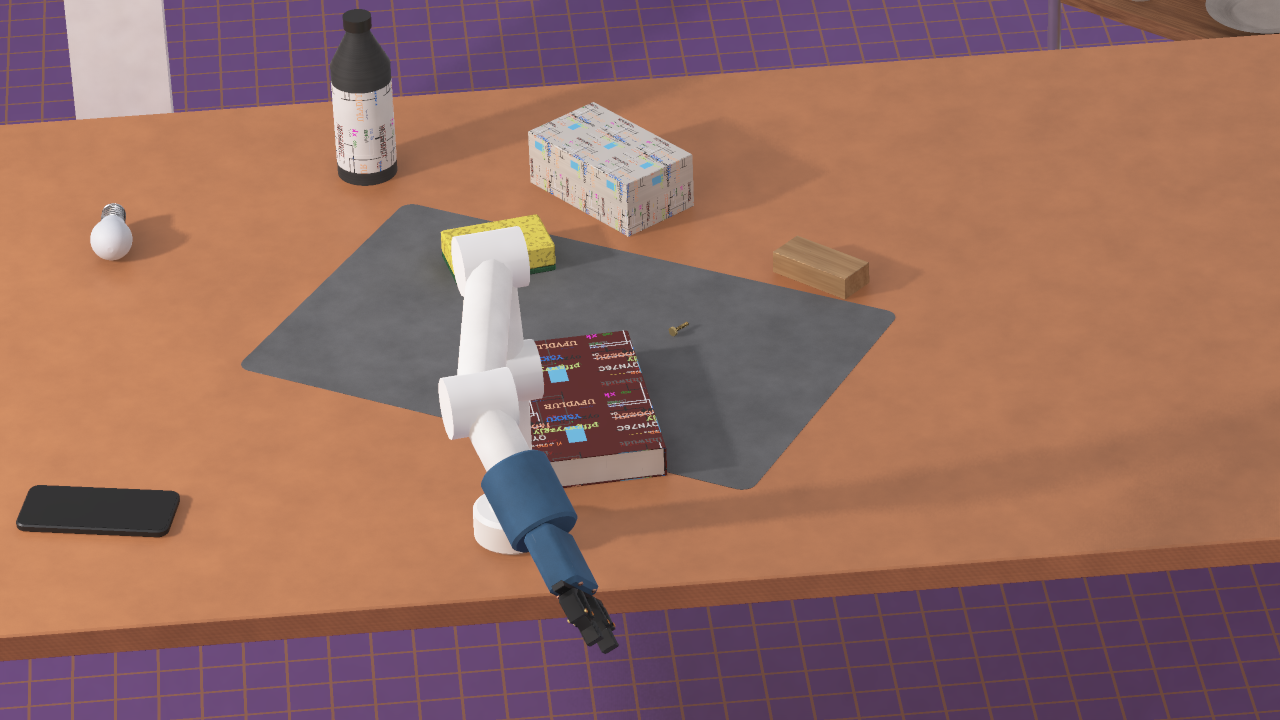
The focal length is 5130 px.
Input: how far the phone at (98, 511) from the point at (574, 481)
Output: 46 cm
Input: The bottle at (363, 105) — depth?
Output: 538 cm
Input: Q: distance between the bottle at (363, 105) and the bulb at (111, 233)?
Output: 30 cm
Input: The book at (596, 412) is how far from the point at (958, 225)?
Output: 54 cm
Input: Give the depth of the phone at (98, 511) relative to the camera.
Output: 490 cm
